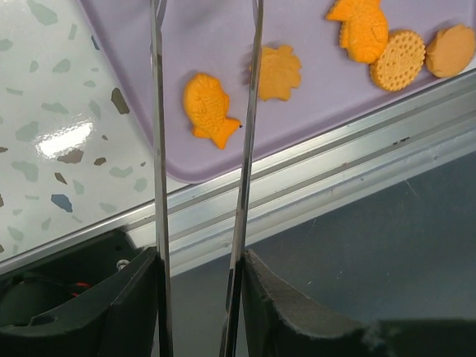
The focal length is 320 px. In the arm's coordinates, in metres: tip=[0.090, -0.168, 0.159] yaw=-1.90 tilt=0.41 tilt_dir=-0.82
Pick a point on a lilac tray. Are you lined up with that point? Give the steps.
Lilac tray: at (207, 33)
Going straight down, the gripper lands at: (171, 151)
Offset right in the picture ~ 0.033 m
Offset up in the picture ~ 0.090 m
Picture right, in the arm's axes = (cos(yaw), sin(yaw)) = (cos(-1.90), sin(-1.90)) = (-0.323, -0.946)
Picture up, in the arm's axes = (-sin(yaw), cos(yaw)) = (0.946, -0.323)
Move = offset right * picture right + offset up * picture up = 0.033 * (-0.323, -0.946) + 0.090 * (0.946, -0.323) = (0.074, -0.060) m
Goal = tip + move = (0.090, -0.168) + (0.074, -0.060) = (0.164, -0.228) m
Distance to move = sqrt(0.074**2 + (-0.060)**2) = 0.095 m
Lined up (within 0.02 m)? 0.095 >= 0.02, so no
